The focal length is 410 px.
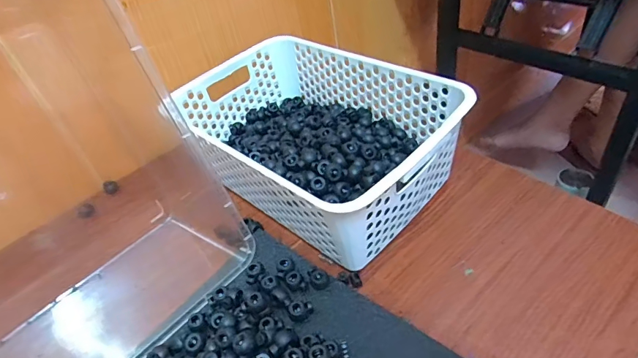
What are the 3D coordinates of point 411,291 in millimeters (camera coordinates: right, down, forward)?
(86, 105, 385)

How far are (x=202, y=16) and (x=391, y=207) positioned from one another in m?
0.39

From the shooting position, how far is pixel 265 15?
61.4 cm

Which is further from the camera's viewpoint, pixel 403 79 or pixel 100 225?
pixel 100 225

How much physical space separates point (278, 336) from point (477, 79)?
4.374 ft

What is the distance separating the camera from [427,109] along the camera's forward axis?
45.5cm

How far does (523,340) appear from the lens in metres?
0.34

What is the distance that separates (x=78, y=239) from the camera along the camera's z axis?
1.693 feet

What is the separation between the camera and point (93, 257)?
0.52 metres

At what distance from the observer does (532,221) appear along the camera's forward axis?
41.9 centimetres

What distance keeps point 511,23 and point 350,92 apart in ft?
4.50

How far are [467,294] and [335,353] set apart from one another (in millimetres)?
133

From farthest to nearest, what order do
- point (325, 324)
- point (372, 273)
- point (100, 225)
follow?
point (100, 225) → point (372, 273) → point (325, 324)

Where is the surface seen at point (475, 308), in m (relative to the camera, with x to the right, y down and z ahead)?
(0.138, 0.115, 0.365)

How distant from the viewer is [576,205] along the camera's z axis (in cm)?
42.0

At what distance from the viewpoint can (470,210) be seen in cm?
44.2

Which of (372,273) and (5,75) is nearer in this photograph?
(372,273)

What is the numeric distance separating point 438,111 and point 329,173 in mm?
148

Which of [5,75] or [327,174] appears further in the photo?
[5,75]

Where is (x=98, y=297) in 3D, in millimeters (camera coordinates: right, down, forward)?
(-236, 127, 443)

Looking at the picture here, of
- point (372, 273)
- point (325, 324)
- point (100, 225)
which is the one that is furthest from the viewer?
point (100, 225)

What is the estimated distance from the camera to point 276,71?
582 mm

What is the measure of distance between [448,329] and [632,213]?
0.96m
